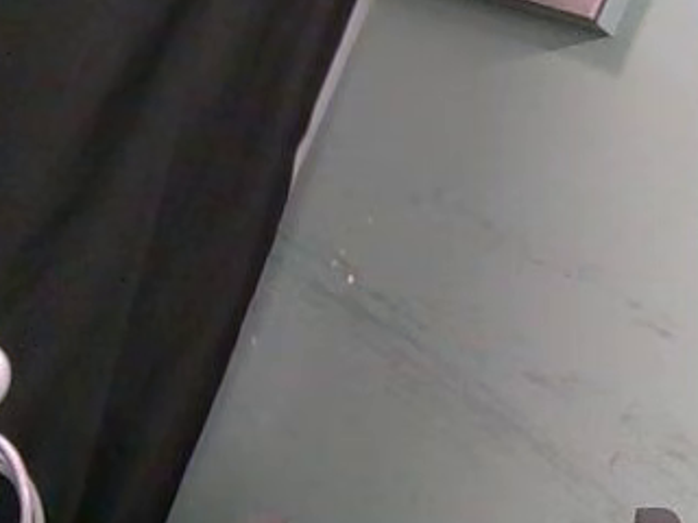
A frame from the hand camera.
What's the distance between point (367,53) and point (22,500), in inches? 28.3 inches
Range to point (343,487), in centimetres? 82.3 centimetres
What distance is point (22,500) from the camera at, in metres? 0.206 metres
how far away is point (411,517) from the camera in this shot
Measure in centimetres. 77.1 centimetres
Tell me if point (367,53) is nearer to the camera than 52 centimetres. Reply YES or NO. NO
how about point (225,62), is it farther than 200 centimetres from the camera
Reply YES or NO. NO
